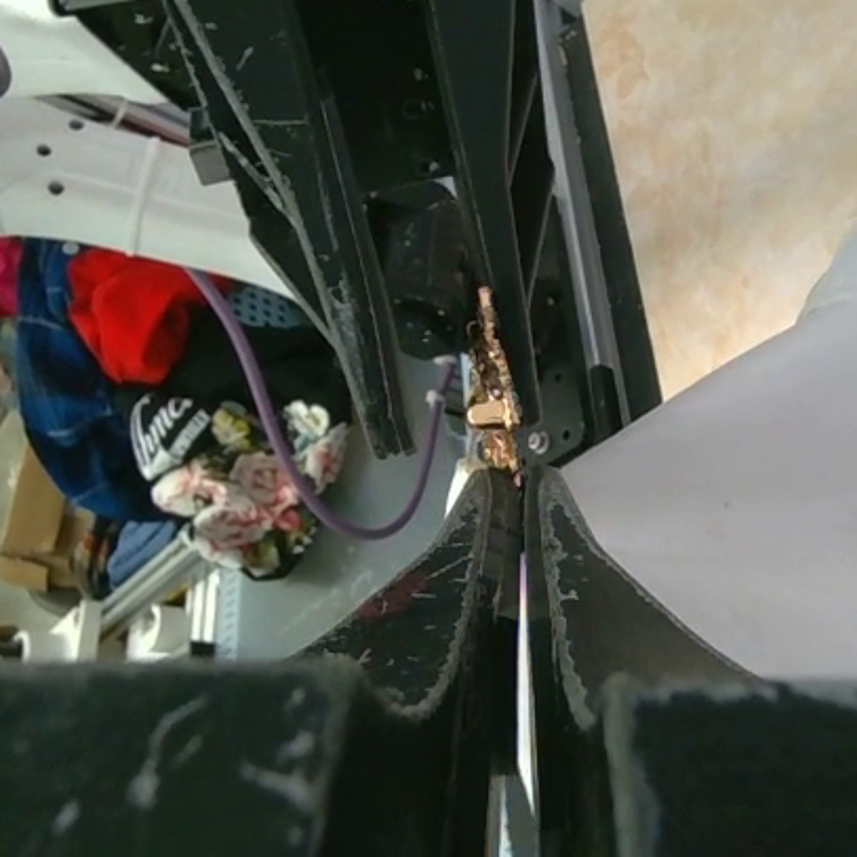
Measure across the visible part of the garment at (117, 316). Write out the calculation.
True size: about 10.6 cm
Endpoints: (67, 305), (186, 333)
Size in the image = sqrt((186 - 67)^2 + (333 - 305)^2) = 122 px
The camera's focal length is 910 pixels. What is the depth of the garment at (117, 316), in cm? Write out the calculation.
Distance = focal length * true size / size in the image = 910 * 10.6 / 122 = 79.1 cm
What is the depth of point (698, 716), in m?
0.032
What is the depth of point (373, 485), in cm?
70.3
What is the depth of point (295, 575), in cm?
75.4
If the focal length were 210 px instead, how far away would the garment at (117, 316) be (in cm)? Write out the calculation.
Distance = focal length * true size / size in the image = 210 * 10.6 / 122 = 18.2 cm
